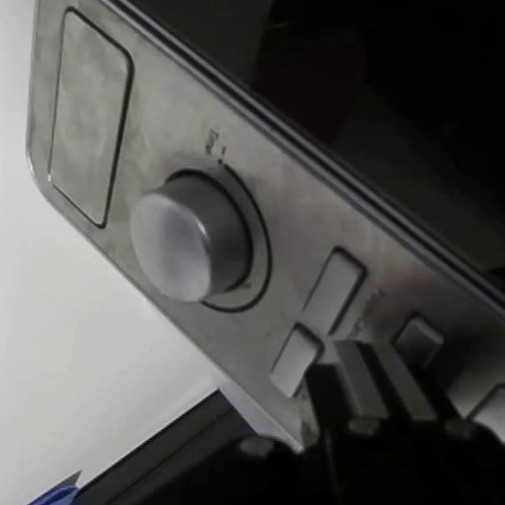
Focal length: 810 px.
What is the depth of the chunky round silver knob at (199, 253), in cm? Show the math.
Physical size: about 3.0 cm
Opposite edges: (159, 187), (223, 293)
Apparent size = sqrt((223 - 159)^2 + (293 - 187)^2) = 124 px
Depth = focal length * physical size / apparent size = 810 * 3.0 / 124 = 19.6 cm
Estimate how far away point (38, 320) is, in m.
0.369
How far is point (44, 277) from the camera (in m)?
0.346
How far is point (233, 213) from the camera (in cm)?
19.5
